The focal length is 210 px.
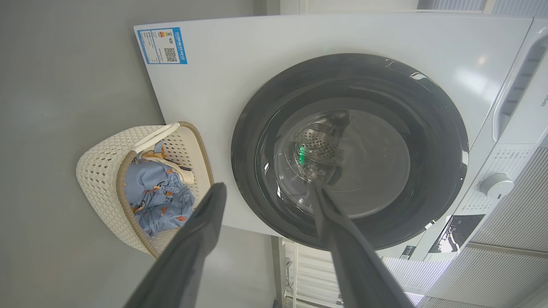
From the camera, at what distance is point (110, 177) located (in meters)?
0.319

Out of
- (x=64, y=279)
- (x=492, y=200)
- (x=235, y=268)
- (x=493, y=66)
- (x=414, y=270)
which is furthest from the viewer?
(x=414, y=270)

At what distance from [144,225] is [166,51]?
363 millimetres

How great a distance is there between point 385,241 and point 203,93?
52.7cm

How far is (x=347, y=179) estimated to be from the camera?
1.684 ft

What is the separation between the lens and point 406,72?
31.1 cm

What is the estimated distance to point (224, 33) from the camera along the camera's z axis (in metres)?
0.364

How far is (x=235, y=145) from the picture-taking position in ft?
1.481

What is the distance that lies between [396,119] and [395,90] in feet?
0.215

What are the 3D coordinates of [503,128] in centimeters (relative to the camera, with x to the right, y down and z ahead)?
(38.9, -3.5, 33.6)

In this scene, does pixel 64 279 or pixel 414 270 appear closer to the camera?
pixel 64 279

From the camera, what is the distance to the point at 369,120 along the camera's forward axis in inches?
16.35

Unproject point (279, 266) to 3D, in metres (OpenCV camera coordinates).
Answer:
(0.050, 0.989, 1.739)

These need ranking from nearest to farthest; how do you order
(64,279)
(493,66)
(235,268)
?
(493,66) < (64,279) < (235,268)

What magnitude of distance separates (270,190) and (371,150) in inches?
9.76

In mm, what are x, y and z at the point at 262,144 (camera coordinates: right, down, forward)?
(-24, -9, 445)

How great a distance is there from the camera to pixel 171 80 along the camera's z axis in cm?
44.1

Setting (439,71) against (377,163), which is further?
(377,163)

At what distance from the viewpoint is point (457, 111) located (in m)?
0.329

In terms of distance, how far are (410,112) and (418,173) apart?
0.139 meters

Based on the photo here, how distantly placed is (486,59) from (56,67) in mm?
650

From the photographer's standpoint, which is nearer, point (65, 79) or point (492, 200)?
point (65, 79)

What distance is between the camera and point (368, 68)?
318 millimetres
